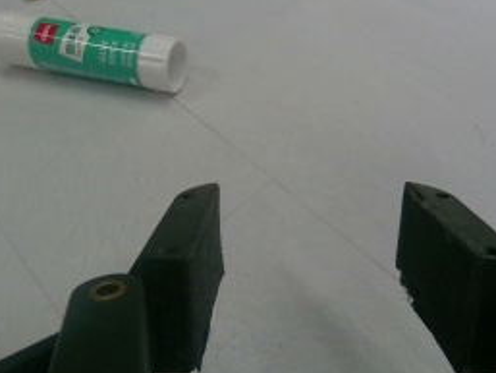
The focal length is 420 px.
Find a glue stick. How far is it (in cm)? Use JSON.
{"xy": [58, 45], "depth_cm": 19.4}
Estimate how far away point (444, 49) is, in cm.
22.5
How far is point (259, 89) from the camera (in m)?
0.21
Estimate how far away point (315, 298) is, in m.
0.15
